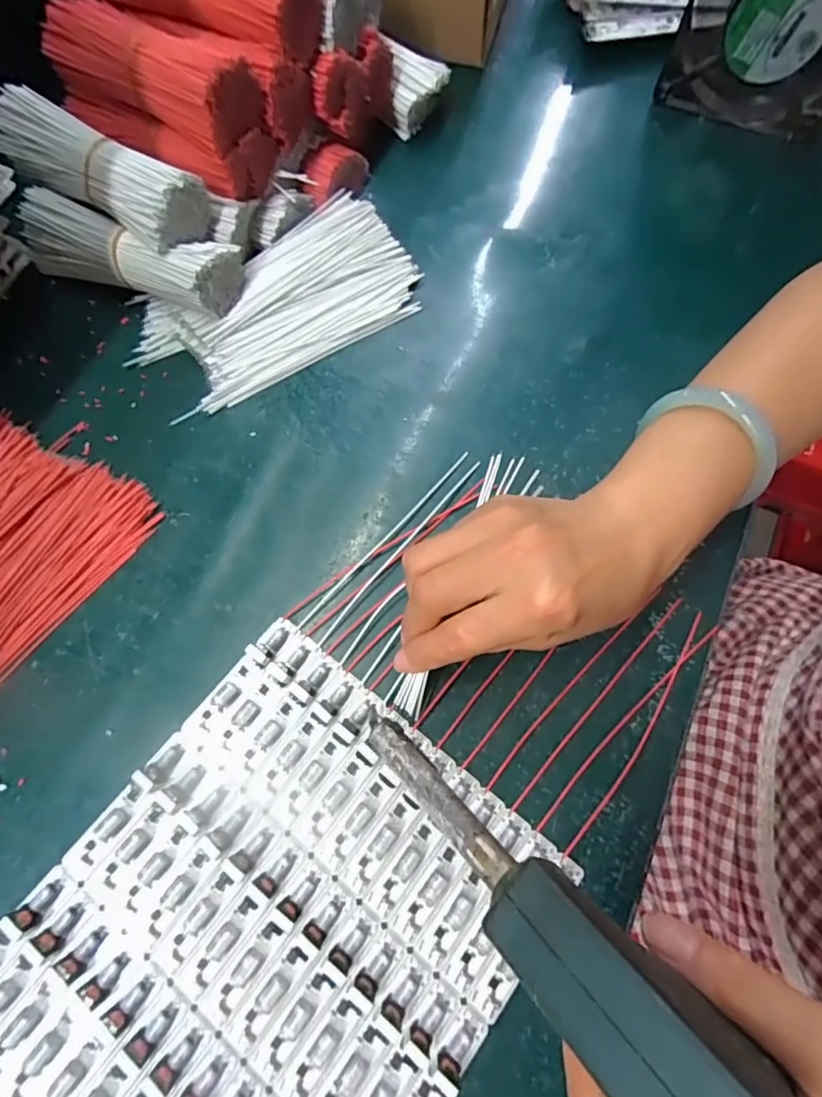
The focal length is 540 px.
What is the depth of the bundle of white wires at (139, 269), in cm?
33.4
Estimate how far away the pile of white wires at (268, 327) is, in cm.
34.6
